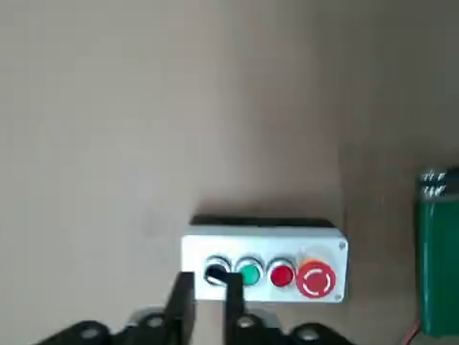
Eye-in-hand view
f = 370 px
Q1. Which would use up less space in a suitcase: the control box at pixel (289, 259) or the red button at pixel (317, 278)? Return JSON.
A1. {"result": "the red button"}

Q2. Standing equally far from each, which of the red button at pixel (317, 278) or the control box at pixel (289, 259) would call for the shorter focal length to fill the shot? Return JSON.
A2. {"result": "the control box"}

Q3. With x growing to the right, is centre_x minus the red button at pixel (317, 278)'s x less than zero? Return JSON.
A3. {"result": "yes"}

